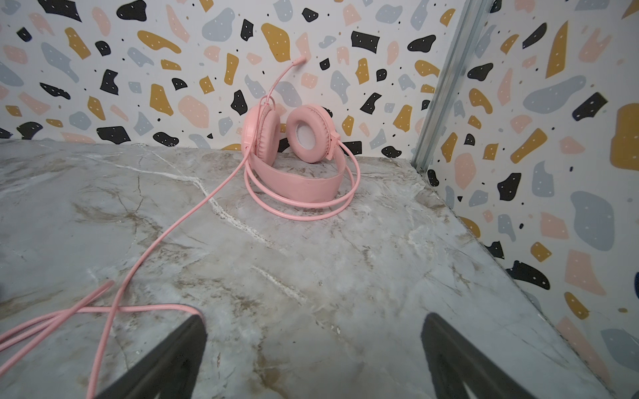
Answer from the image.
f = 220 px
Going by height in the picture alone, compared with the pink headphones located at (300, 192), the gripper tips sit lower.
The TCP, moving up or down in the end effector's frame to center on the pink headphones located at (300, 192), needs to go 4.3 cm down.
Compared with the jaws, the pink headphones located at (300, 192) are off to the left.
